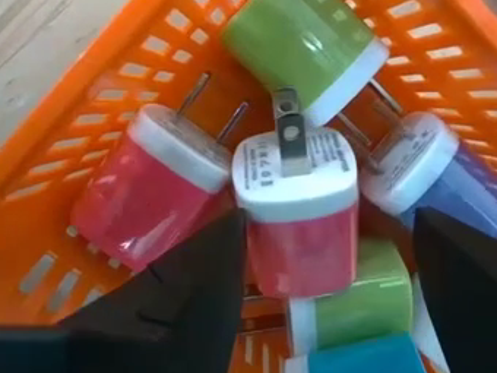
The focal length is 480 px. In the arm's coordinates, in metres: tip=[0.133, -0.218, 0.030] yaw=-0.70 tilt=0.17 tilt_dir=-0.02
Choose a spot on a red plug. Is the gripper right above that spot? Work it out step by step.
Red plug: at (294, 218)
Spot straight below the gripper: (334, 224)
Gap right in the picture ≈ -0.011 m
Gap up in the picture ≈ 0.009 m
Picture right, in the arm's axes = (cos(yaw), sin(yaw)) = (cos(-0.70), sin(-0.70)) = (0.765, -0.644)
Picture up, in the arm's axes = (-sin(yaw), cos(yaw)) = (0.644, 0.765)
Move = gap right × picture right + gap up × picture up = -0.011 × (0.765, -0.644) + 0.009 × (0.644, 0.765) = (-0.003, 0.014) m
New position = tip + move = (0.133, -0.218) + (-0.003, 0.014) = (0.130, -0.204) m
Distance to move = √((-0.003)² + 0.014²) = 0.014 m
Lined up (within 0.02 m)? 0.014 < 0.02, so yes
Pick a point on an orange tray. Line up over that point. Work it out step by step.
Orange tray: at (40, 240)
Spot straight below the gripper: (334, 224)
Gap right in the picture ≈ -0.066 m
Gap up in the picture ≈ -0.001 m
Picture right, in the arm's axes = (cos(yaw), sin(yaw)) = (cos(-0.70), sin(-0.70)) = (0.765, -0.644)
Picture up, in the arm's axes = (-sin(yaw), cos(yaw)) = (0.644, 0.765)
Move = gap right × picture right + gap up × picture up = -0.066 × (0.765, -0.644) + (-0.001) × (0.644, 0.765) = (-0.051, 0.042) m
New position = tip + move = (0.133, -0.218) + (-0.051, 0.042) = (0.082, -0.176) m
Distance to move = √((-0.051)² + 0.042²) = 0.066 m
Lined up to begin with (within 0.02 m)? 0.066 ≥ 0.02, so no
